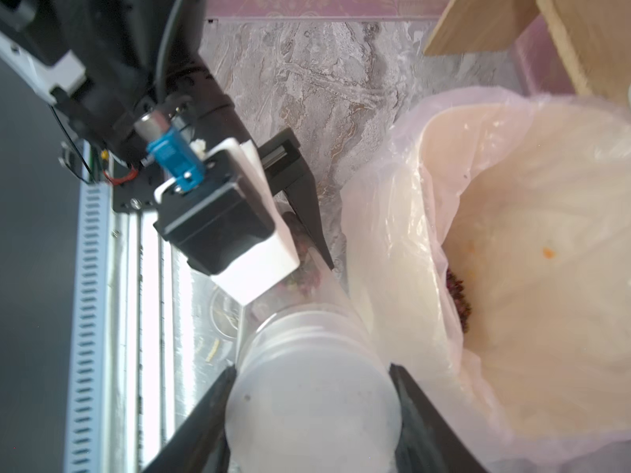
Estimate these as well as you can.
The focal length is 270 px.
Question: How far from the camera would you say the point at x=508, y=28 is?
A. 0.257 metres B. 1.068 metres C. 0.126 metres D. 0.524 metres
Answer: D. 0.524 metres

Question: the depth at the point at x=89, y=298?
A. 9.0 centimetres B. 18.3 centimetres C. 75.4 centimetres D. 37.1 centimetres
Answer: D. 37.1 centimetres

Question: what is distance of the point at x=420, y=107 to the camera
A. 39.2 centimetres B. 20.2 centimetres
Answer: B. 20.2 centimetres

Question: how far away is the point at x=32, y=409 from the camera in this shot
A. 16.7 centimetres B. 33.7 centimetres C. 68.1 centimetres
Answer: B. 33.7 centimetres

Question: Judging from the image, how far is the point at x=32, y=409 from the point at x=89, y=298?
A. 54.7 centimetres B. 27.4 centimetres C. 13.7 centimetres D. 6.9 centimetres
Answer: C. 13.7 centimetres

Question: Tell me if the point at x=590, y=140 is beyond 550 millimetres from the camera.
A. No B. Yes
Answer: A. No

